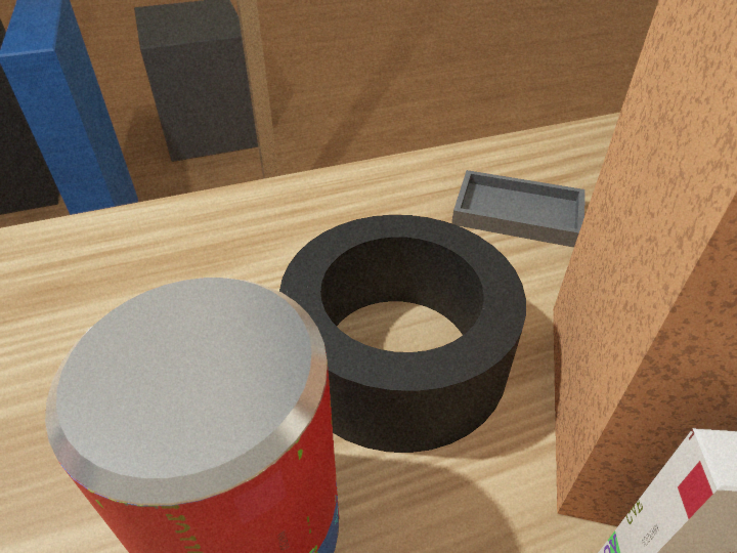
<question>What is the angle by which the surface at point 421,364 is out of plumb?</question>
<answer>About 90 degrees</answer>
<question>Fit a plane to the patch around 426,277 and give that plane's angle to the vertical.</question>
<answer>About 0 degrees</answer>
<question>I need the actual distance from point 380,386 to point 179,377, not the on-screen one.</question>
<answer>About 3.6 inches</answer>
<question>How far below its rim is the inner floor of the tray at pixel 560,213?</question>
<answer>About 0.3 inches</answer>
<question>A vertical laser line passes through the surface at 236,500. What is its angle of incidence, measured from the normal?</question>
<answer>About 90 degrees</answer>
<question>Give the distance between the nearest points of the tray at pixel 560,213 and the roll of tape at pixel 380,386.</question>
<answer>About 2.4 inches</answer>
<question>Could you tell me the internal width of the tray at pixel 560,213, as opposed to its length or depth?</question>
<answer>About 1.7 inches</answer>
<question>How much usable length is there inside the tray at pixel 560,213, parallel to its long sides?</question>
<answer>About 3.0 inches</answer>
